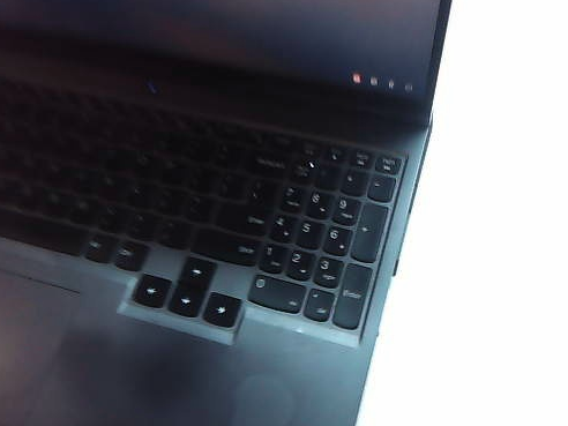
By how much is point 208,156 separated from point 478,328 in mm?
184

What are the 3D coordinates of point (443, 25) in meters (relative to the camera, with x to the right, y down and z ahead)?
(0.075, -0.087, 0.246)

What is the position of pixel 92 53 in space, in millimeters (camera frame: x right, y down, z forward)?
(-123, -103, 352)

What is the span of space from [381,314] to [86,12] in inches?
9.60

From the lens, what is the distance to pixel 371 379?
0.884 ft

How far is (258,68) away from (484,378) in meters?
0.213

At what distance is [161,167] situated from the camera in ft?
1.063

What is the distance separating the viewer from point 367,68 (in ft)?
0.938

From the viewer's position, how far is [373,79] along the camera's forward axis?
0.291 metres

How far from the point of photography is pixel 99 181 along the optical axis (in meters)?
0.326

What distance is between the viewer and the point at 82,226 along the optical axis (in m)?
0.314

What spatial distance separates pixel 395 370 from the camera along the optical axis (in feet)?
0.884

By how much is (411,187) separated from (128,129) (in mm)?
180

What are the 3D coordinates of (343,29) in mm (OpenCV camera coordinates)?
(30, -93, 268)

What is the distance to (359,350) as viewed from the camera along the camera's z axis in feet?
0.851

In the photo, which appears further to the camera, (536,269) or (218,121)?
(218,121)

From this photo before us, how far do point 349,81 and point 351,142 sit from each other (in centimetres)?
3.5

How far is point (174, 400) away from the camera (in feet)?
0.864

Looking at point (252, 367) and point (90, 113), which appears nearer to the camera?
point (252, 367)

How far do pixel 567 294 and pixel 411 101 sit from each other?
0.135 metres
